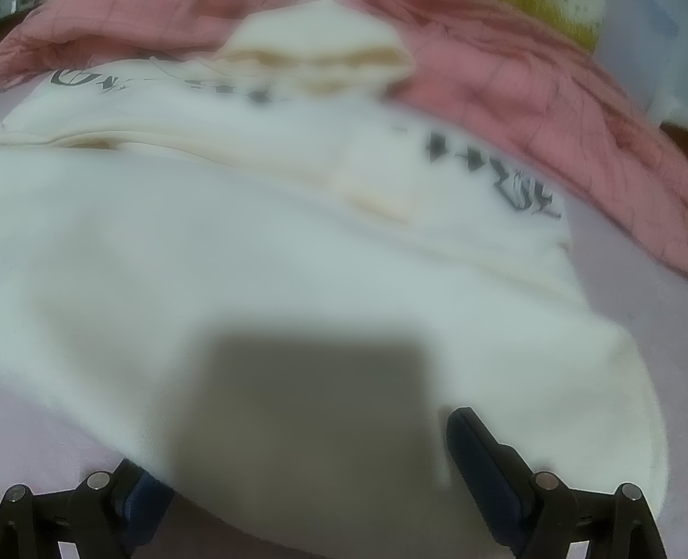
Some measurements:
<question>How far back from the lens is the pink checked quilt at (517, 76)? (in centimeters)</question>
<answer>38.1 cm.</answer>
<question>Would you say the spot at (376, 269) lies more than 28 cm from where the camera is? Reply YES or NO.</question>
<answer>NO.</answer>
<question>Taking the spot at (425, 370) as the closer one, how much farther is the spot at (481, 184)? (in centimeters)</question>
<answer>13.1 cm.</answer>
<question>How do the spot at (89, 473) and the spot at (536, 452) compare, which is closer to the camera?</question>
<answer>The spot at (89, 473).</answer>
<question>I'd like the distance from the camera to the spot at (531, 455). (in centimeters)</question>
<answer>10.7 cm.</answer>
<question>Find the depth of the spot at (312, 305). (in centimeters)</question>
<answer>12.5 cm.</answer>
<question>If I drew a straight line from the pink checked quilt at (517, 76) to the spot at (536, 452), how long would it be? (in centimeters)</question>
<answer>49.5 cm.</answer>
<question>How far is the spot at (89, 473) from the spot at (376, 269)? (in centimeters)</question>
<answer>13.4 cm.</answer>
